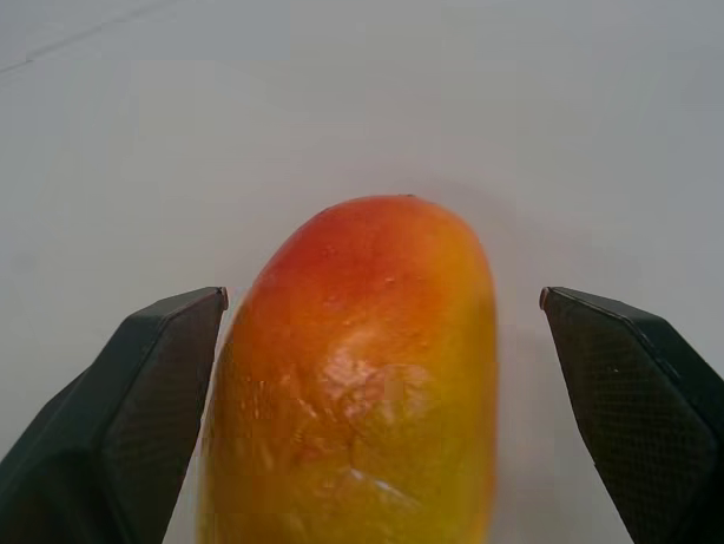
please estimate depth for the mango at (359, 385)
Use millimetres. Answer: 70 mm
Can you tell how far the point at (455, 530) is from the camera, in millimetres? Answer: 71 mm
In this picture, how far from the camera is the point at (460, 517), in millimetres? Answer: 72 mm
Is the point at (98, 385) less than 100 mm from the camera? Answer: yes
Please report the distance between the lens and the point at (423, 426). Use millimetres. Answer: 69 mm
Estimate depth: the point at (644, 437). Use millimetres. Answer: 67 mm
